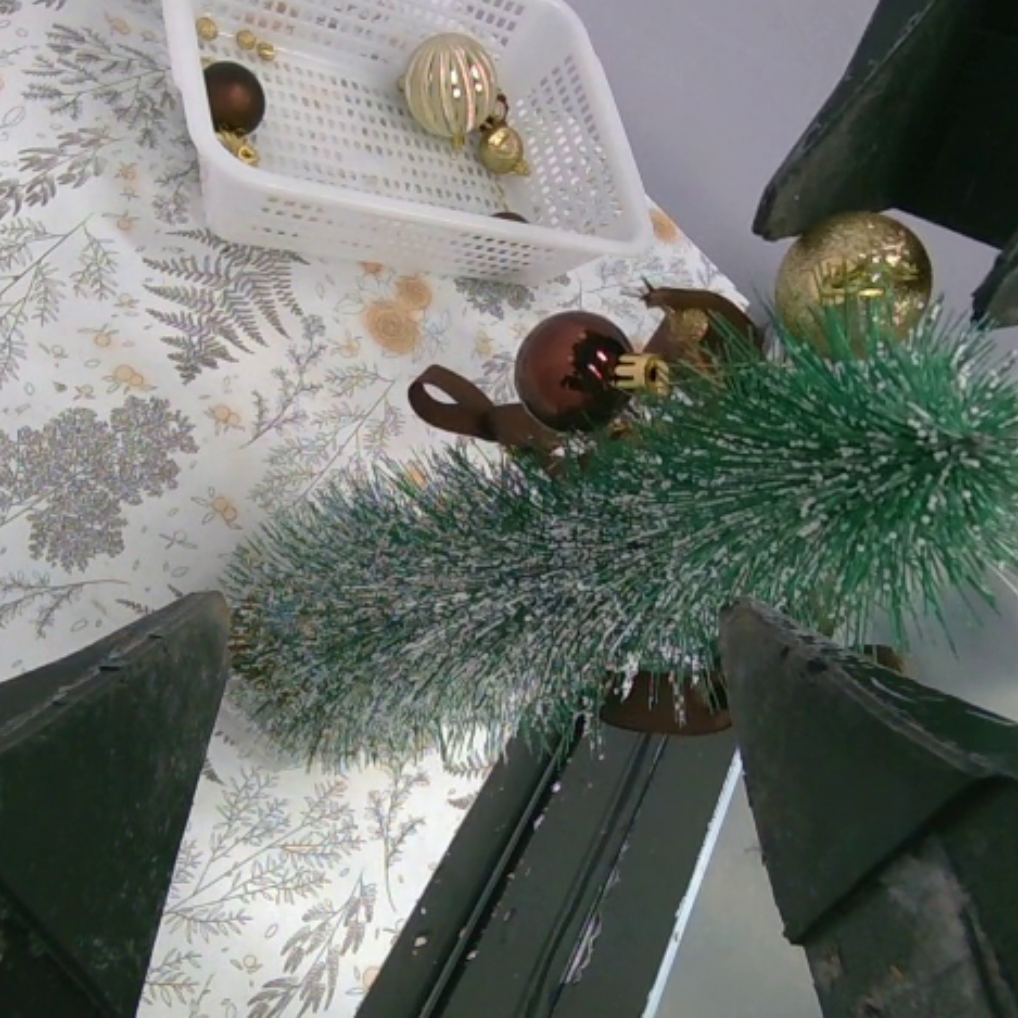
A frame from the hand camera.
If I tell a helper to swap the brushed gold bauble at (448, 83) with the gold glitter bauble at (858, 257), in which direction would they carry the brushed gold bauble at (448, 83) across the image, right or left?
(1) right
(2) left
1
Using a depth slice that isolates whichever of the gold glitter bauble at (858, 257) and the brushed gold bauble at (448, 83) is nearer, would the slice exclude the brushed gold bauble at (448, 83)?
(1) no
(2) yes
2
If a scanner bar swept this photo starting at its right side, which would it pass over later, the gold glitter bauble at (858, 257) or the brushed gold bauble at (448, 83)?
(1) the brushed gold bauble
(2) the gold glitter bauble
1
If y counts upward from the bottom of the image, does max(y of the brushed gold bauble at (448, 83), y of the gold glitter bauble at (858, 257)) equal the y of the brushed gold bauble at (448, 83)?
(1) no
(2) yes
2
